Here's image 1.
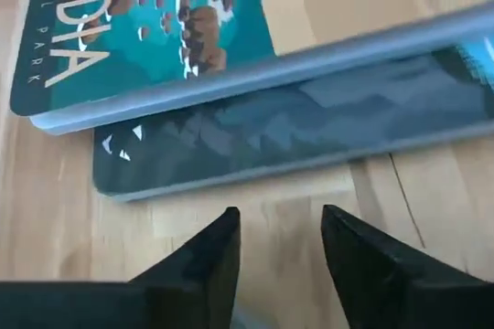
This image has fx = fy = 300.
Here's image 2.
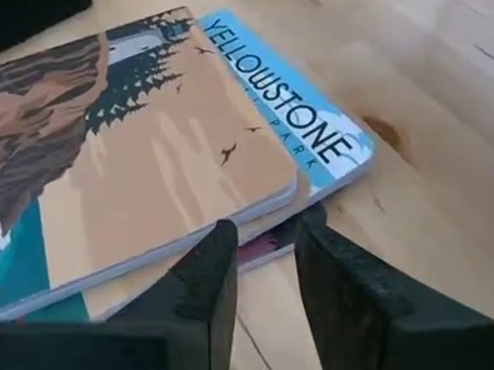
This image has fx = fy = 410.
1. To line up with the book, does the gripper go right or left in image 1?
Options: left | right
right
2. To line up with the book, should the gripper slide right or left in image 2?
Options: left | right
left
